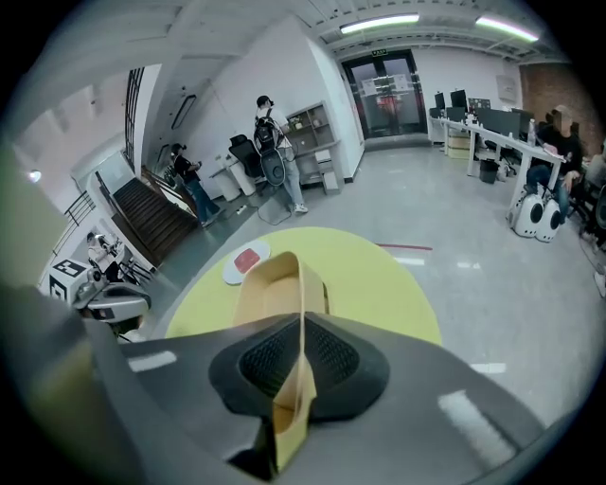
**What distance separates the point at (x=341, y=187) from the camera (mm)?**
2049

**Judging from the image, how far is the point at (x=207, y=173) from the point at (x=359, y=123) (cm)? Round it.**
422

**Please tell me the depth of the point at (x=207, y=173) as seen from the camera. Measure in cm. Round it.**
325

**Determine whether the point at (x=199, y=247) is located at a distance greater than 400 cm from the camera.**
no

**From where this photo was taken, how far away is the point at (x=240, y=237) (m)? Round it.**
1.69

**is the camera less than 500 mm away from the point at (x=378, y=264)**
yes

